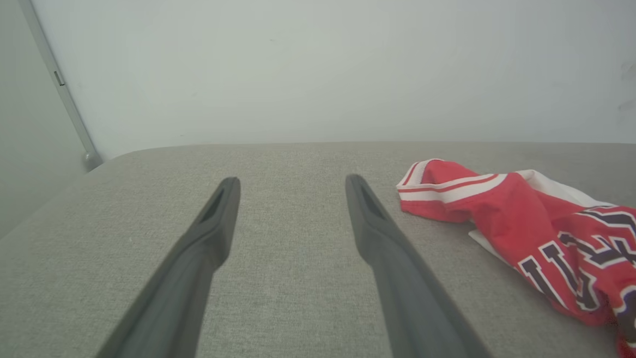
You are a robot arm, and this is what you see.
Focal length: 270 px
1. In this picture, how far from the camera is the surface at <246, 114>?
~66.1 centimeters.
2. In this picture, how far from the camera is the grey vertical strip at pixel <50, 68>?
~57.7 centimeters.
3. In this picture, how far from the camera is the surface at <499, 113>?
~64.8 centimeters.
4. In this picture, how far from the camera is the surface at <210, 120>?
~67.1 centimeters.
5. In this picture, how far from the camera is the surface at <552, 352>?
~18.8 centimeters.
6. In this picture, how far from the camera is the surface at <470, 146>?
~45.9 centimeters.
